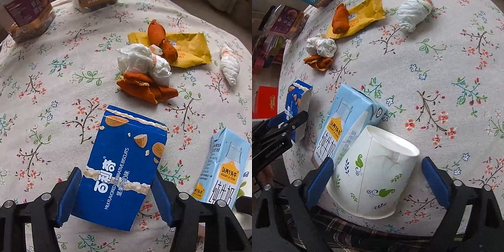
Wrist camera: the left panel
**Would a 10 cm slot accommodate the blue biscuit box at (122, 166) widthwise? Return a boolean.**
true

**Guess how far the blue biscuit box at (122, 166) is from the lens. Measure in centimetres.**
10.2 cm

